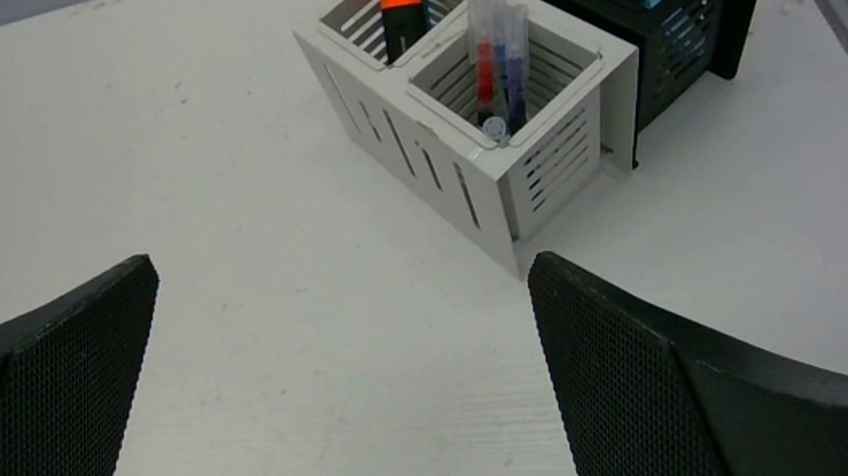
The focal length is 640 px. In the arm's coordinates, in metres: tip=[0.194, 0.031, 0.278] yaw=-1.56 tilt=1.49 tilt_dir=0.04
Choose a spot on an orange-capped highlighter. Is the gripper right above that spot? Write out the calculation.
Orange-capped highlighter: at (403, 5)
Spot straight below the gripper: (495, 464)
Gap right in the picture ~ -0.010 m
Gap up in the picture ~ 0.258 m
Picture right, in the arm's axes = (cos(yaw), sin(yaw)) = (cos(-1.56), sin(-1.56)) = (0.011, -1.000)
Picture up, in the arm's axes = (-sin(yaw), cos(yaw)) = (1.000, 0.011)
Move = gap right * picture right + gap up * picture up = -0.010 * (0.011, -1.000) + 0.258 * (1.000, 0.011) = (0.258, 0.013) m
Goal = tip + move = (0.194, 0.031) + (0.258, 0.013) = (0.452, 0.044) m
Length of the move = sqrt(0.258**2 + 0.013**2) = 0.258 m
Lined up (within 0.02 m)? 0.258 >= 0.02, so no
